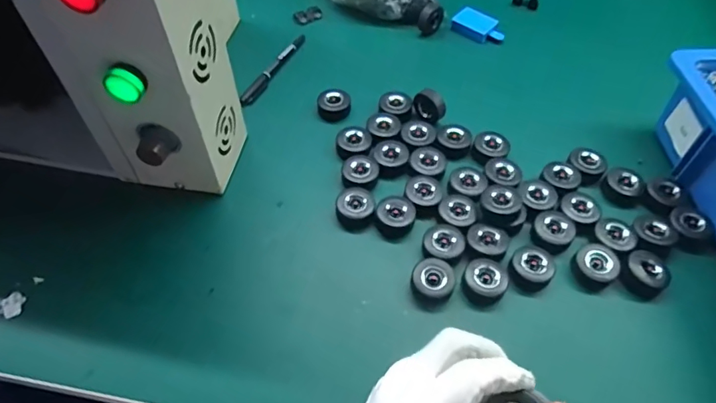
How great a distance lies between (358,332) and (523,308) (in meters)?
0.15

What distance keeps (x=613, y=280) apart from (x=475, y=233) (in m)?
0.12

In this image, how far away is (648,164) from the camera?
19.94 inches

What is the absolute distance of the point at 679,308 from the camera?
0.41 m

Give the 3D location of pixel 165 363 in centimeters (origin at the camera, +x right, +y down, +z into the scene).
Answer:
(-15.4, 12.9, 38.5)

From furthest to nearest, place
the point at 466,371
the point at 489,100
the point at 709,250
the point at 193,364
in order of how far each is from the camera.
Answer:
the point at 489,100 > the point at 709,250 > the point at 193,364 > the point at 466,371

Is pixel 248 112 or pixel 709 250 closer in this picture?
pixel 709 250

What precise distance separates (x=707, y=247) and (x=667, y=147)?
0.384 feet

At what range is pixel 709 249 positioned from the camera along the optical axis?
1.431 feet

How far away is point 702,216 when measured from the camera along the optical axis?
1.470 feet

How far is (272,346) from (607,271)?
29.2 cm

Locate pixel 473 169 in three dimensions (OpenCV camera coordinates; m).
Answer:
(0.117, -0.032, 0.487)

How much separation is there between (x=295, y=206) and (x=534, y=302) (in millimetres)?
240

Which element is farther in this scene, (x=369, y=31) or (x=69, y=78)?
(x=369, y=31)

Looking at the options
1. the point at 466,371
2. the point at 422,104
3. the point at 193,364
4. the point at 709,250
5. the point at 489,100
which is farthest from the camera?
the point at 489,100

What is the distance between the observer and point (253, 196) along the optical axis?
1.577 feet

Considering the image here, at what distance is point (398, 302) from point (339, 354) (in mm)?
68

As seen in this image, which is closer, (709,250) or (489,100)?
(709,250)

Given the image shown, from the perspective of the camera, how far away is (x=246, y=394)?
14.77 inches

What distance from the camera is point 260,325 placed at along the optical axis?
0.41 meters

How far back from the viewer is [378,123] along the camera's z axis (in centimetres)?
52.0

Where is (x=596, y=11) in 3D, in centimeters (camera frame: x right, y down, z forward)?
(32.7, -26.1, 66.3)

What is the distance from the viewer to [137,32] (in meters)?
0.34
